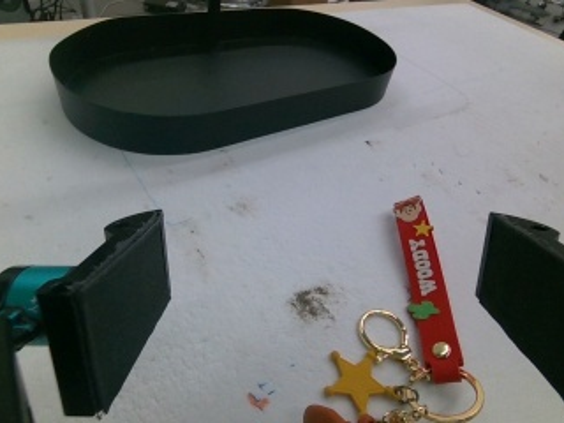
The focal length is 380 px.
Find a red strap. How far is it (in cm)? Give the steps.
Location: (429, 307)
Endpoints: (405, 201), (447, 381)
Apparent span = √((447 - 405)² + (381 - 201)²) = 185 px
True span ≈ 10.2 cm
Depth = focal length · true span / apparent span = 380 · 10.2 / 185 = 21.0 cm
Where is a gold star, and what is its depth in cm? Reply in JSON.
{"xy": [356, 383], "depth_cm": 16.7}
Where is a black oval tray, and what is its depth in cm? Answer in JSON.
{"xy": [180, 83], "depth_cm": 31.8}
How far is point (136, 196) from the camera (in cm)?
22.4
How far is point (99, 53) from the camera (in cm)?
31.4
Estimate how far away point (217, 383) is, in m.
0.159
